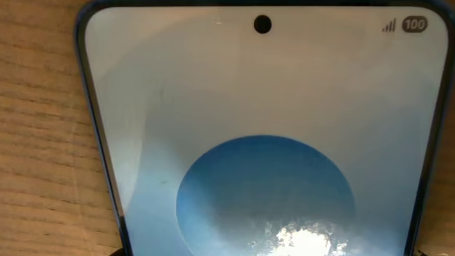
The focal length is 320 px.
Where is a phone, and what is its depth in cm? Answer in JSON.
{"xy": [268, 95], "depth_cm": 6.5}
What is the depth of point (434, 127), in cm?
6.7
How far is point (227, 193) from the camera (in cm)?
7.3
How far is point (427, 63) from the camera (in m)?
0.062
